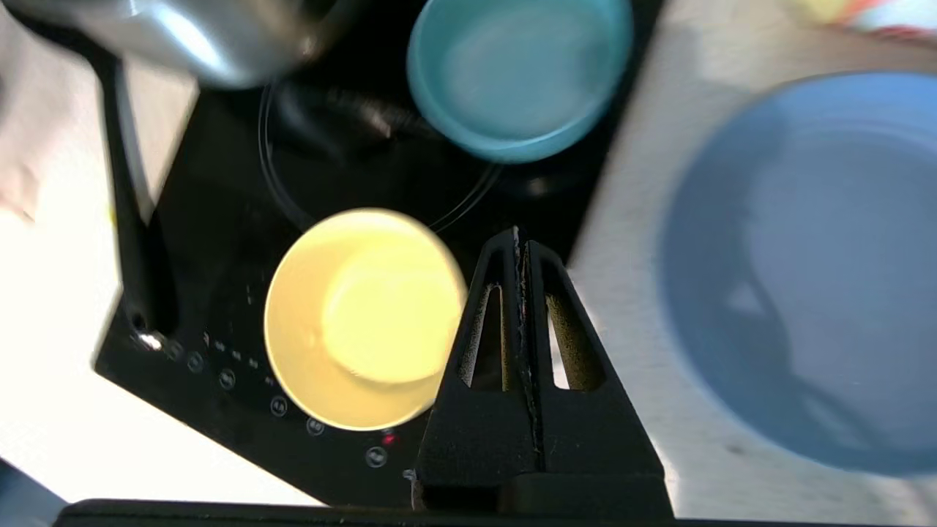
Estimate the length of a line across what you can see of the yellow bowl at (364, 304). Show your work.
True size ≈ 12.2 cm
Edges: (327, 424), (393, 211)
Size in the image = √((393 - 327)² + (424 - 211)²) = 223 px
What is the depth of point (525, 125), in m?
0.29
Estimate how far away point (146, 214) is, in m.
0.35
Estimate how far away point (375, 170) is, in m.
0.32
